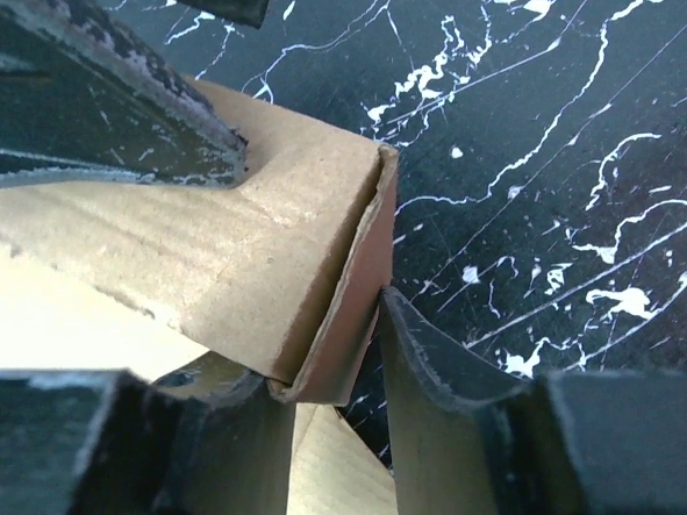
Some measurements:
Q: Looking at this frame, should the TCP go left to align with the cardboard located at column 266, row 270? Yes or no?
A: Yes.
